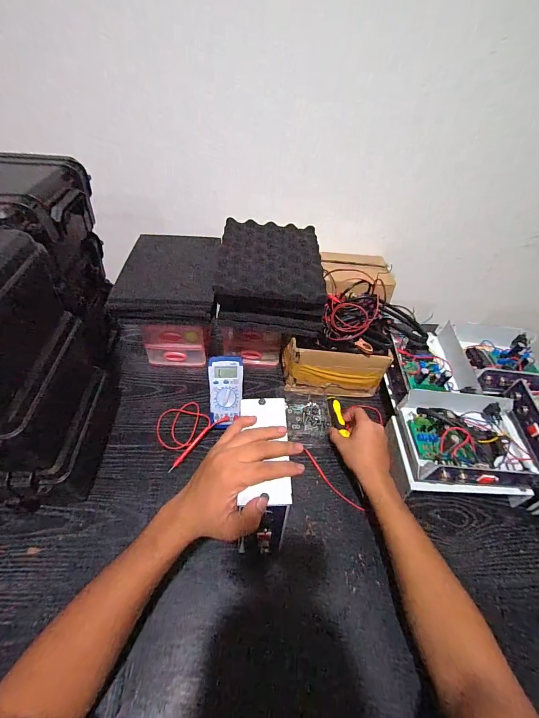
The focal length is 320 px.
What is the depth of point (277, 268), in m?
0.609
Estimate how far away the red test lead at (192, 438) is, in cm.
62.2
